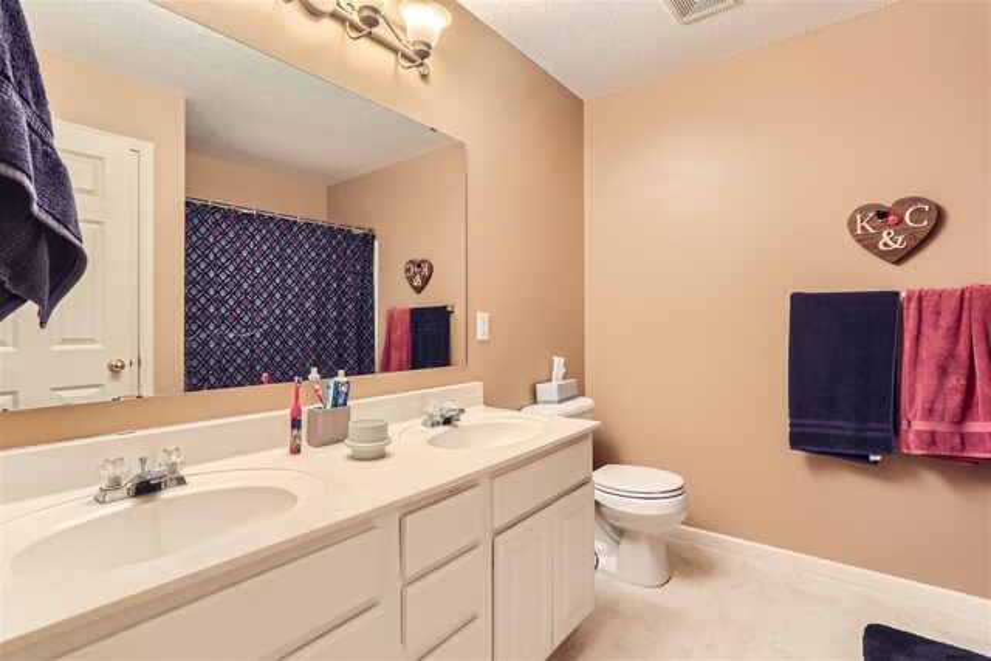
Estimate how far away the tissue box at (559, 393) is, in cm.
233.2
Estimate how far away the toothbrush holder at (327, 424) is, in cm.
130.7
